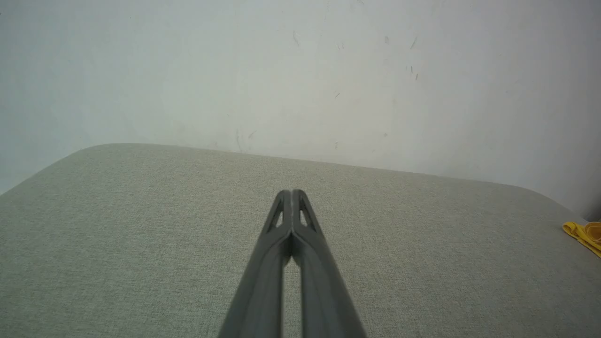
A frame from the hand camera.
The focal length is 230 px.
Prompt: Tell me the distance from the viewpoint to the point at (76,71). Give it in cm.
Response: 52.5 cm.

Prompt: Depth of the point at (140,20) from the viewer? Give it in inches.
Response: 18.9 in.

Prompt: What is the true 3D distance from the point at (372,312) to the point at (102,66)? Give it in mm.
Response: 711 mm.

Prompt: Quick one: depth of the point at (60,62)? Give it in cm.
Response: 51.4 cm.

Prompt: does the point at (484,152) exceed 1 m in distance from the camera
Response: No.

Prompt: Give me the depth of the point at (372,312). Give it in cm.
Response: 20.7 cm.

